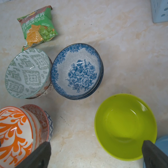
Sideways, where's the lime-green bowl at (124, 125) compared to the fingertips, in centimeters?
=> Something like 6.5 centimeters to the right.
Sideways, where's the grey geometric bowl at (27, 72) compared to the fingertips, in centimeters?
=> Something like 18.3 centimeters to the left.
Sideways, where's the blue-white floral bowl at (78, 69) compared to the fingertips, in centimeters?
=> Something like 4.5 centimeters to the left.
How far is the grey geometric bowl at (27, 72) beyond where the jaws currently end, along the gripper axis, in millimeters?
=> The grey geometric bowl at (27, 72): 177 millimeters.
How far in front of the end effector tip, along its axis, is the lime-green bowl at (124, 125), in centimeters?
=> That'd be 9.3 centimeters.
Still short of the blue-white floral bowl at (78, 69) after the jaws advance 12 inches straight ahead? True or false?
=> false
